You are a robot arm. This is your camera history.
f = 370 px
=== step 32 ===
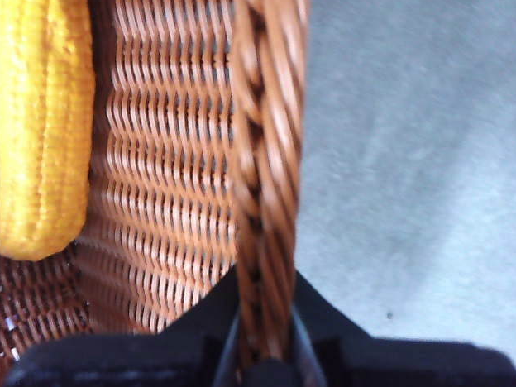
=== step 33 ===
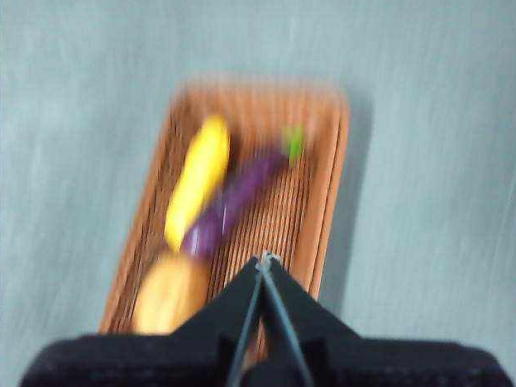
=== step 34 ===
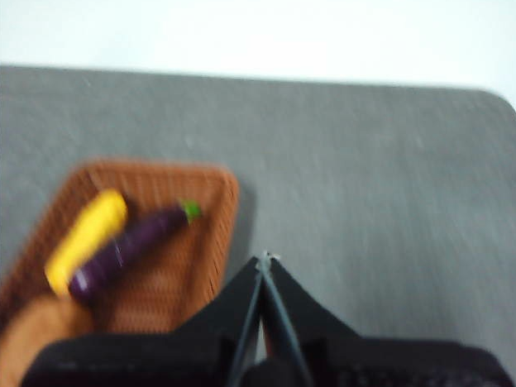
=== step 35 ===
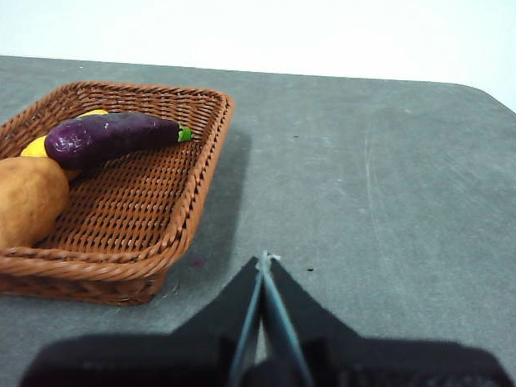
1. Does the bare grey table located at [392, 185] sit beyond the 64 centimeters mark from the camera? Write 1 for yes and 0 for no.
0
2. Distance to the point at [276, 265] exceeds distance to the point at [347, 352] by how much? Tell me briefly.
Estimated 6.4 centimeters.
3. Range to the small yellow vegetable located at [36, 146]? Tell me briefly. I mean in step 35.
Estimated at 28.8 centimeters.
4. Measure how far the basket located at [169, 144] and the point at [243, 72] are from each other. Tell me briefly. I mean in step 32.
Just about 10.4 centimeters.
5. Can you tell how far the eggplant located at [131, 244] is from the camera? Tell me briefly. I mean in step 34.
Approximately 35.1 centimeters.
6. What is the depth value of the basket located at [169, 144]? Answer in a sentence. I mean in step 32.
It's roughly 17.7 centimeters from the lens.
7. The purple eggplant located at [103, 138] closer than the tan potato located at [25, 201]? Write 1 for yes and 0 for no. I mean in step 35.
0
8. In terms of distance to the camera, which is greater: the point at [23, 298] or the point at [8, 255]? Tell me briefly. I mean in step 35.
The point at [23, 298], by depth.
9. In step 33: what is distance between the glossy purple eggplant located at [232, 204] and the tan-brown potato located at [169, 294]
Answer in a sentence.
That's roughly 9.5 centimeters.
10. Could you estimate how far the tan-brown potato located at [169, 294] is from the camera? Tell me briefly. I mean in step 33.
Approximately 32.7 centimeters.
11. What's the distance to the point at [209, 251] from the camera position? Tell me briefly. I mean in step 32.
Looks like 17.3 centimeters.
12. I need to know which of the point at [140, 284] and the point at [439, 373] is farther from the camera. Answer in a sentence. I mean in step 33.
The point at [140, 284] is further away.
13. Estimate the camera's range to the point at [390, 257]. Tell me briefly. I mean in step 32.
About 23.7 centimeters.
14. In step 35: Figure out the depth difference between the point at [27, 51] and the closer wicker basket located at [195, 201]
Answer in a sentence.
I'd say 44.0 centimeters.
